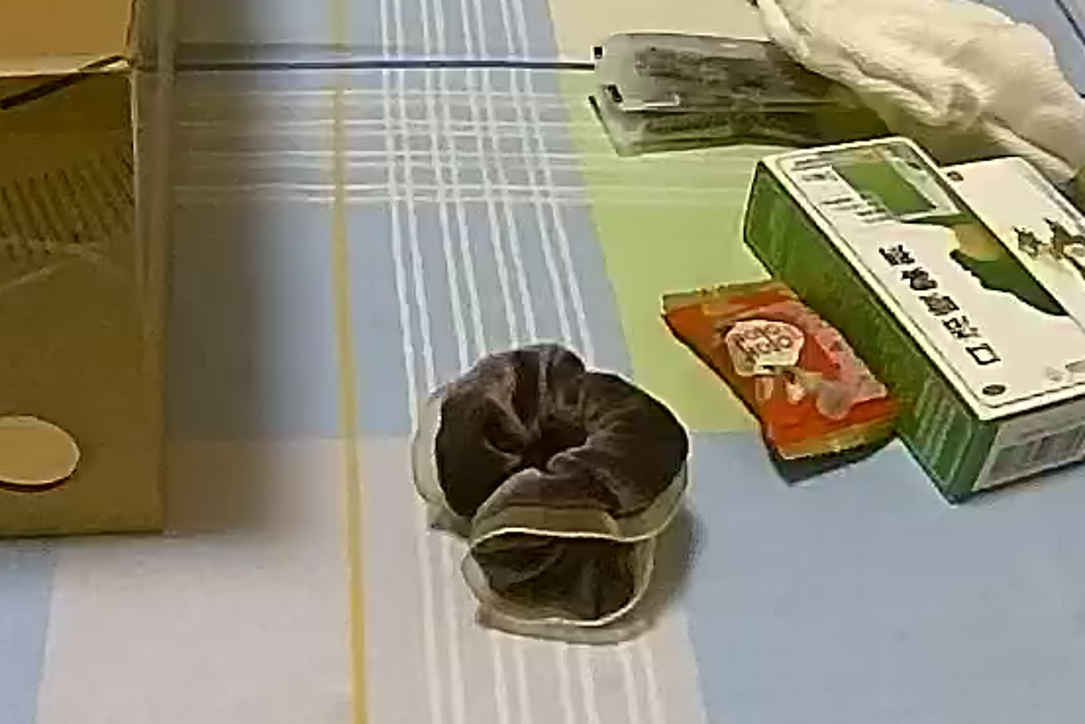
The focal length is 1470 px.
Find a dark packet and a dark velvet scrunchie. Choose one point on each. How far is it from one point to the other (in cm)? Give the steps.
Dark packet: at (691, 87), depth ≈ 46.5 cm
Dark velvet scrunchie: at (558, 495), depth ≈ 31.6 cm
Offset in the image plane ≈ 13.9 cm
Depth offset = 46.5 − 31.6 = 14.9 cm
Straight-line distance = √(offset in the image plane² + depth offset²) = √(13.9² + 14.9²) = 20.4 cm
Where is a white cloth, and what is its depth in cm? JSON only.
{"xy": [917, 44], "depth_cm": 43.5}
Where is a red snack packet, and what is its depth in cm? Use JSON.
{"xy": [779, 371], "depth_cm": 38.0}
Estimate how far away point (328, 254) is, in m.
0.417
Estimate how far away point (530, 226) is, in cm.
43.5
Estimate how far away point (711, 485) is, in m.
0.372
